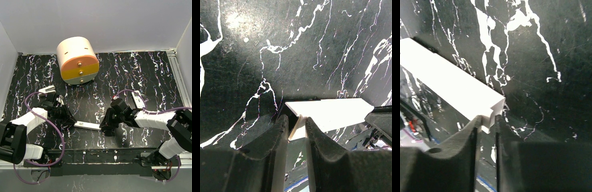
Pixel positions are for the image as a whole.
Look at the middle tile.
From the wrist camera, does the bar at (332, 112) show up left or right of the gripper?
right
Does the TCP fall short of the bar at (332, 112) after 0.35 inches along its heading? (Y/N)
Y
